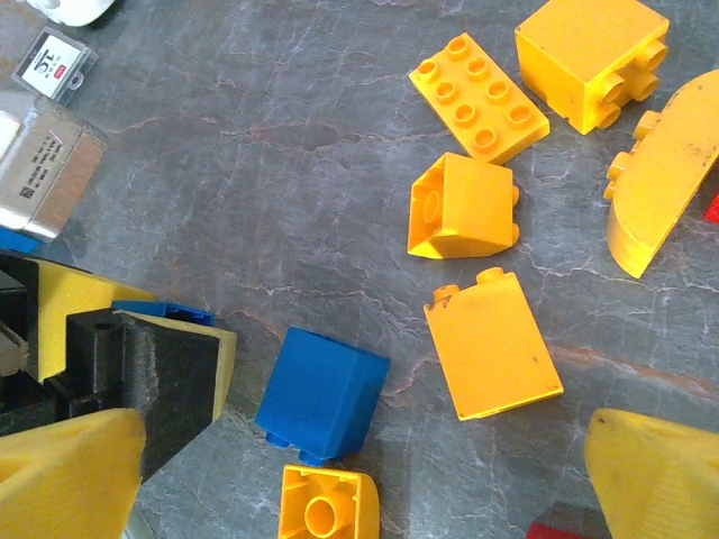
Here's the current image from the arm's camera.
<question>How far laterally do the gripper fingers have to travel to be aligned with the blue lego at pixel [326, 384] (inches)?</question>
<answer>0.5 in left</answer>
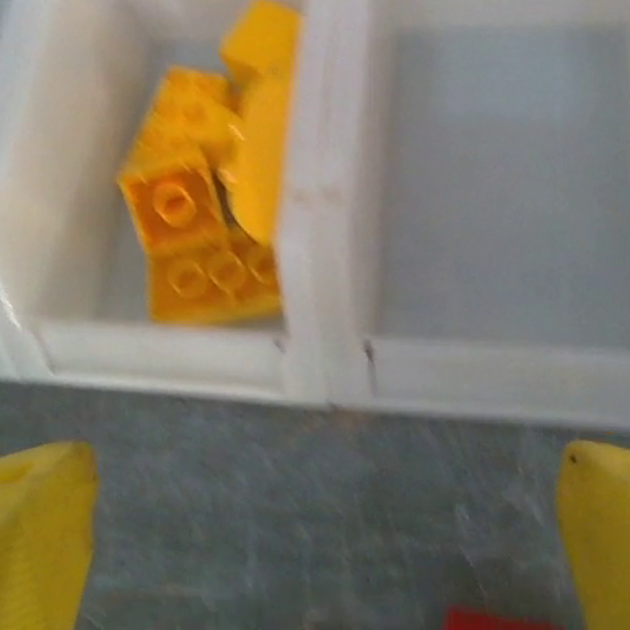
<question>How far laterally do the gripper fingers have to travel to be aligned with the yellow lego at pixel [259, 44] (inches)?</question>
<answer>1.1 in left</answer>
